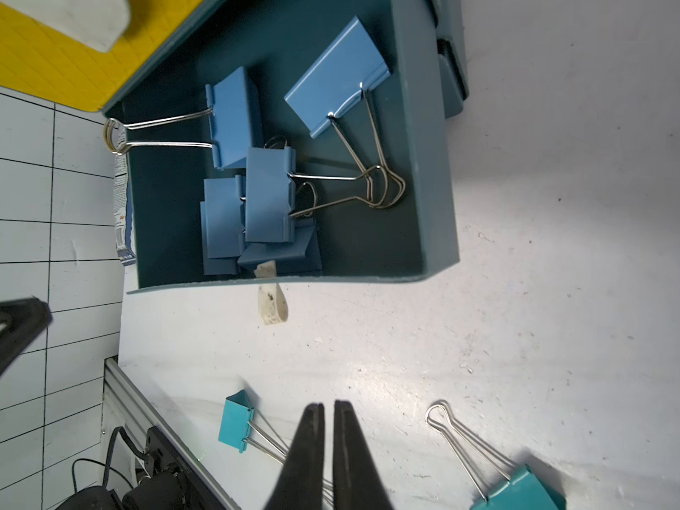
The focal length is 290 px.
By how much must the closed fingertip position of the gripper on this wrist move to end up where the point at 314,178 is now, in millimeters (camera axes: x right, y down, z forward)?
(-12, -93, 73)

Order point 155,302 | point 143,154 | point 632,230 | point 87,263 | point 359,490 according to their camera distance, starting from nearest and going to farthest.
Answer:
1. point 359,490
2. point 632,230
3. point 143,154
4. point 155,302
5. point 87,263

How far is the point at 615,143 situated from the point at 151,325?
0.558 metres

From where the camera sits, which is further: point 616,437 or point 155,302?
point 155,302

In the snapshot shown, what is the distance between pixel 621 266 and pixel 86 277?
69.6 centimetres

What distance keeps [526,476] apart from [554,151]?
179 millimetres

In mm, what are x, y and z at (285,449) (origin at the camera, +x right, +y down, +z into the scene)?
(-56, 185, 290)

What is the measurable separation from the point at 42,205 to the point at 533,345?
25.56 inches

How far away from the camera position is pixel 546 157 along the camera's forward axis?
0.176 m

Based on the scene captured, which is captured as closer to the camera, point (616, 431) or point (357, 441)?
point (357, 441)

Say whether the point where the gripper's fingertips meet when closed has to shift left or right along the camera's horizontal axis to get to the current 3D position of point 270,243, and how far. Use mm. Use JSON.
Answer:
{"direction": "left", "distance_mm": 38}

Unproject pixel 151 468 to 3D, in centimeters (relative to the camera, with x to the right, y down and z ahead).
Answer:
(-28.3, 29.8, 41.6)

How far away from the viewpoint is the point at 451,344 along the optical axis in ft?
0.672

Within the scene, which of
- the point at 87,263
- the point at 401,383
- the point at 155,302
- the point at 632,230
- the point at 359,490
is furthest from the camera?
the point at 87,263

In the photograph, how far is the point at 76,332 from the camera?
19.58 inches

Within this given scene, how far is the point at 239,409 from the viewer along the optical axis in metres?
0.303

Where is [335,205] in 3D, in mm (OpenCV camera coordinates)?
(-3, -26, 163)

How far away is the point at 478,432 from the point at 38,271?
63.4 centimetres

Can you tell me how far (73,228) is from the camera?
0.467m

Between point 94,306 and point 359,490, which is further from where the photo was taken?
point 94,306

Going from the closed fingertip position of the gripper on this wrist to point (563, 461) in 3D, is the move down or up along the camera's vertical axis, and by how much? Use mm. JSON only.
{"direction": "down", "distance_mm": 62}

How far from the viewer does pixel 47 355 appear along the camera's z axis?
0.468 meters

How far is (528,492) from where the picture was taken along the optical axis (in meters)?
0.169

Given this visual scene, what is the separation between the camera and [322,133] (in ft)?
0.538

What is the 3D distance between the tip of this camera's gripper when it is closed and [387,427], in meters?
0.162

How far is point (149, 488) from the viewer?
0.357 metres

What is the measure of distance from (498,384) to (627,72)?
0.583ft
